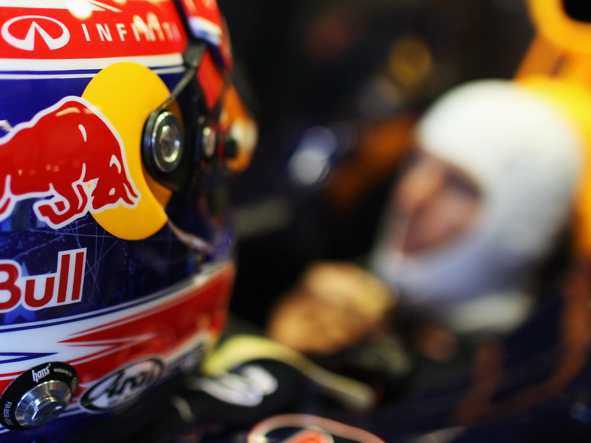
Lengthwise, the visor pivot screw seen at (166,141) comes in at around 26 mm.
